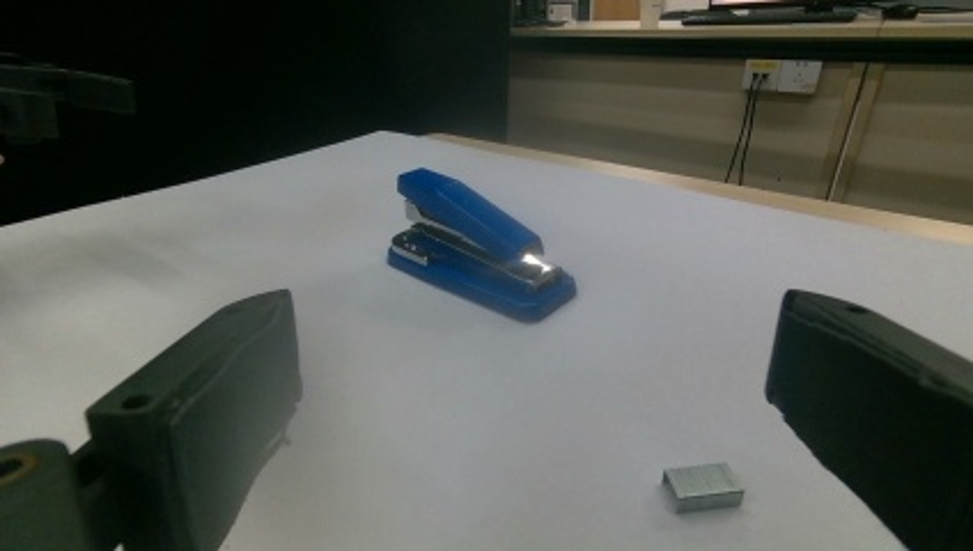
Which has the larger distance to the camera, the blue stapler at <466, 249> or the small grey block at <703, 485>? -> The blue stapler
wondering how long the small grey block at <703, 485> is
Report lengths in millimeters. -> 23 millimetres
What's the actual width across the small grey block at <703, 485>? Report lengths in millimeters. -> 14 millimetres
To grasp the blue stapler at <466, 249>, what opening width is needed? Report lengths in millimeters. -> 57 millimetres
